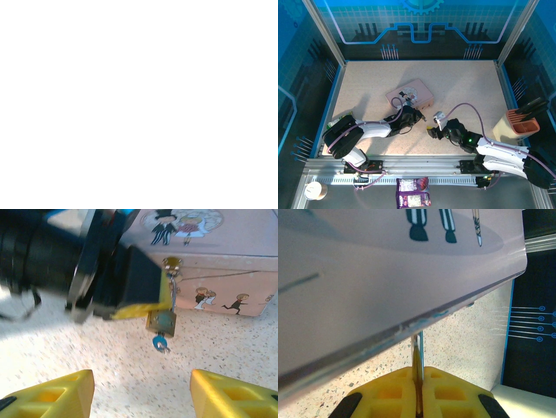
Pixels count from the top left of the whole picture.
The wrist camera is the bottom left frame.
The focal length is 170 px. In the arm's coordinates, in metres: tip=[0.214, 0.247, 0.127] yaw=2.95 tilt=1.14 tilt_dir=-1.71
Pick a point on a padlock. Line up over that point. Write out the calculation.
Padlock: pixel (161, 321)
Where the gripper would land: (153, 414)
Error right in the picture ≈ 0.016 m
Error up in the picture ≈ 0.069 m
Picture right, in the arm's axes = (cos(yaw), sin(yaw)) = (cos(2.95), sin(2.95)) = (-0.982, 0.190)
Picture up, in the arm's axes = (-sin(yaw), cos(yaw)) = (-0.190, -0.982)
Move = error right × picture right + error up × picture up = 0.016 × (-0.982, 0.190) + 0.069 × (-0.190, -0.982) = (-0.029, -0.065) m
Goal = tip + move = (0.214, 0.247) + (-0.029, -0.065) = (0.185, 0.182) m
Length of the move = √((-0.029)² + (-0.065)²) = 0.071 m
Lined up to begin with (within 0.02 m)? 0.071 ≥ 0.02, so no
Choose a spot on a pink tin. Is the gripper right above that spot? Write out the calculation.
Pink tin: pixel (217, 273)
Where the gripper would land: (153, 414)
Error right in the picture ≈ 0.084 m
Error up in the picture ≈ 0.125 m
Picture right, in the arm's axes = (cos(yaw), sin(yaw)) = (cos(2.95), sin(2.95)) = (-0.982, 0.190)
Picture up, in the arm's axes = (-sin(yaw), cos(yaw)) = (-0.190, -0.982)
Move = error right × picture right + error up × picture up = 0.084 × (-0.982, 0.190) + 0.125 × (-0.190, -0.982) = (-0.106, -0.107) m
Goal = tip + move = (0.214, 0.247) + (-0.106, -0.107) = (0.108, 0.140) m
Length of the move = √((-0.106)² + (-0.107)²) = 0.151 m
Lined up (within 0.02 m)? 0.151 ≥ 0.02, so no
